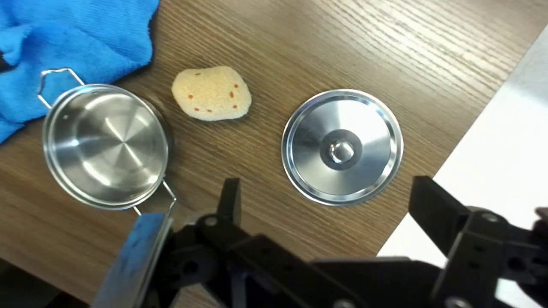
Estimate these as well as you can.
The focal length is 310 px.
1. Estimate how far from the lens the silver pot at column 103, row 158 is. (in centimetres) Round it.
27 centimetres
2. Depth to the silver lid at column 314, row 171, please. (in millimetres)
271 millimetres
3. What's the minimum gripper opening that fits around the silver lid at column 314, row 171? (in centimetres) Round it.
10 centimetres
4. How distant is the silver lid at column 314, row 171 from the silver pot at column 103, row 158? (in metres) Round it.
0.18 metres
